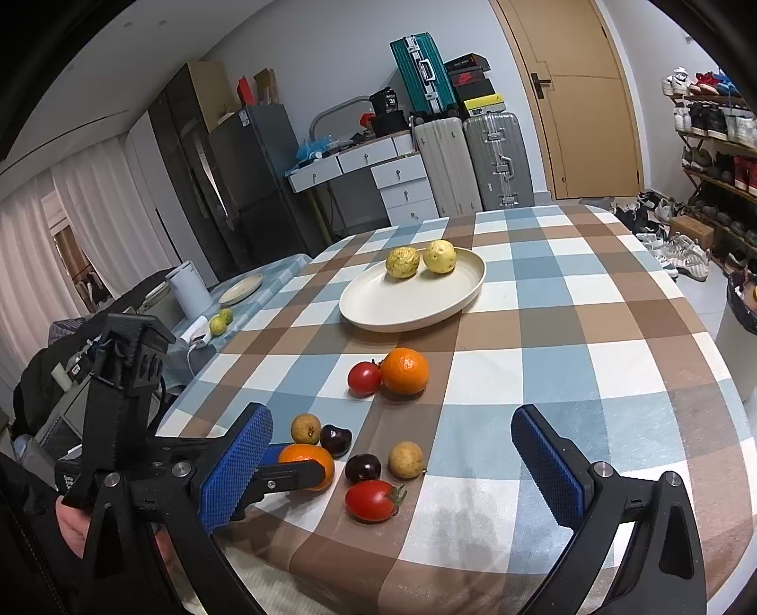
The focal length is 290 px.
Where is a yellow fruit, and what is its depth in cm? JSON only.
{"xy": [440, 257], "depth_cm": 38.4}
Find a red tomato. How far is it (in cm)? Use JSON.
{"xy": [372, 500], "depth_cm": 15.8}
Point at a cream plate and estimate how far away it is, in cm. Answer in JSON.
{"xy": [377, 302], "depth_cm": 40.7}
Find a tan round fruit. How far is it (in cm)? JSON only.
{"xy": [406, 458], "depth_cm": 18.0}
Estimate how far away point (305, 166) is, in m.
1.786
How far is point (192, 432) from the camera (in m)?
0.296
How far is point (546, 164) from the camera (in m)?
1.808
